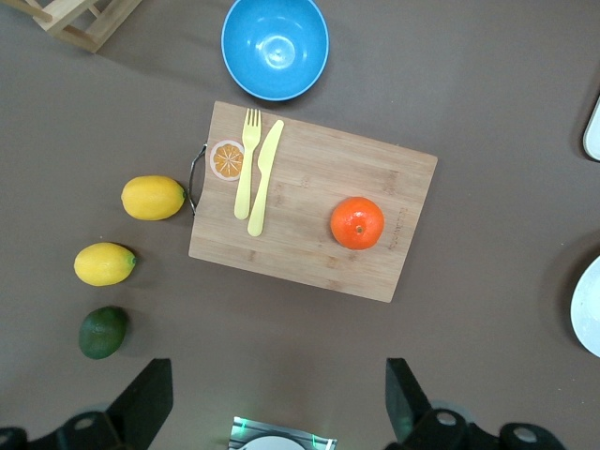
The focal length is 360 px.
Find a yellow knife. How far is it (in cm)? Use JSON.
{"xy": [269, 145], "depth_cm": 52.0}
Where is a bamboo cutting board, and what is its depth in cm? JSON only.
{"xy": [323, 166], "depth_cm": 53.0}
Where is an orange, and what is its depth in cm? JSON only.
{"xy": [357, 222], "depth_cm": 49.2}
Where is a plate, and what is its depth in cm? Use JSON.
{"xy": [586, 295], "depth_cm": 57.3}
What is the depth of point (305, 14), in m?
0.462
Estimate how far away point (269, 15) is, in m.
0.472
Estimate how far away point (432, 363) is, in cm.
62.5
